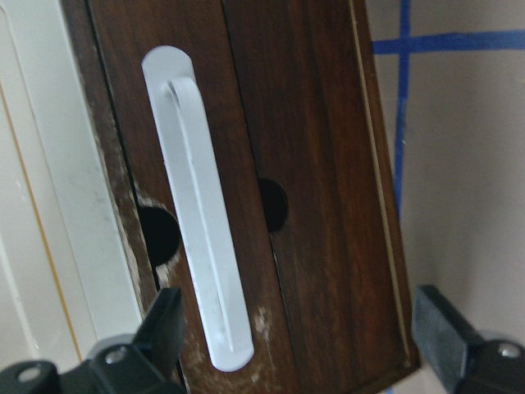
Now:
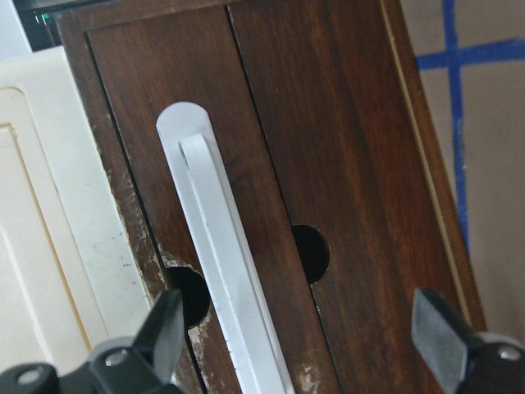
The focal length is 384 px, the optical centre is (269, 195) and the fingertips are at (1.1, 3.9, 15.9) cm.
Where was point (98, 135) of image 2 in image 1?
[83, 66]
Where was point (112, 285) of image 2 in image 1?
[85, 219]
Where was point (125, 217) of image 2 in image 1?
[105, 152]
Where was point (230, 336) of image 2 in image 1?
[197, 276]
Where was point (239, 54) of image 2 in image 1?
[223, 10]
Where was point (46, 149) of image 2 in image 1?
[25, 73]
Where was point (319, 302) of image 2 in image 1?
[276, 250]
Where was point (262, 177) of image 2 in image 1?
[235, 130]
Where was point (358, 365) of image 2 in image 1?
[304, 310]
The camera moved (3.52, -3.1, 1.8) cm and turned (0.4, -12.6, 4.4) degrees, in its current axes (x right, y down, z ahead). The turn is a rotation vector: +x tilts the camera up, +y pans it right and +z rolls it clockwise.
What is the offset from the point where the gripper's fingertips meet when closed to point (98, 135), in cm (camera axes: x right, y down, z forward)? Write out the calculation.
Match in image 1: (83, 66)
Lens distortion: small
Without the rotation = (83, 66) rotated by (-0.4, 12.6, -4.4) degrees = (171, 89)
Shift in x = 171 - 98 = 73 px
Pixels from centre = 171 - 269 = -98 px
Depth = (focal length * move right - pixels from centre * move ahead) / shift = (384 * 3.52 - (-98) * 1.8) / 73 = (1351.68 - (-176.4)) / 73 = 1528.08 / 73 = 20.9 cm
Right of the camera = (x - centre x) * depth / focal length = (98 - 269) * 20.9 / 384 = -9.3 cm
Down from the camera = (y - centre y) * depth / focal length = (135 - 195) * 20.9 / 384 = -3.3 cm
Offset = (right, down, depth) - fingertips = (-9.3, -3.3, 20.9) - (1.1, 3.9, 15.9) = (-10.4, -7.2, 5.0) cm
Is that point where the fingertips would close? no
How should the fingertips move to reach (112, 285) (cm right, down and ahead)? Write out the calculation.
Match in image 1: (85, 219)
Lens distortion: small
Without the rotation = (85, 219) rotated by (-0.4, 12.6, -4.4) degrees = (182, 230)
Shift in x = 182 - 112 = 70 px
Pixels from centre = 182 - 269 = -87 px
Depth = (focal length * move right - pixels from centre * move ahead) / shift = (384 * 3.52 - (-87) * 1.8) / 70 = (1351.68 - (-156.6)) / 70 = 1508.28 / 70 = 21.5 cm
Right of the camera = (x - centre x) * depth / focal length = (112 - 269) * 21.5 / 384 = -8.8 cm
Down from the camera = (y - centre y) * depth / focal length = (285 - 195) * 21.5 / 384 = 5.0 cm
Offset = (right, down, depth) - fingertips = (-8.8, 5.0, 21.5) - (1.1, 3.9, 15.9) = (-9.9, 1.1, 5.6) cm
Is that point where the fingertips would close? no
